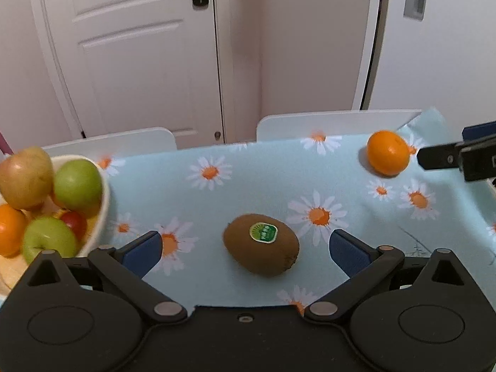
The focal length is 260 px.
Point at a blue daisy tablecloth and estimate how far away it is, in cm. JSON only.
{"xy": [249, 176], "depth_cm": 30.0}
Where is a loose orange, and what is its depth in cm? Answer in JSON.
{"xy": [388, 152], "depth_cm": 27.7}
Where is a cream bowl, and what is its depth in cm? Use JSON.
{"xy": [103, 211], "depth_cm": 21.8}
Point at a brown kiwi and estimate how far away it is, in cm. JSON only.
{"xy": [261, 244], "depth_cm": 19.5}
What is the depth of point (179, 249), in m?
0.232
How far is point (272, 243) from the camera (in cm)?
19.5
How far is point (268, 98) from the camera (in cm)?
108.8
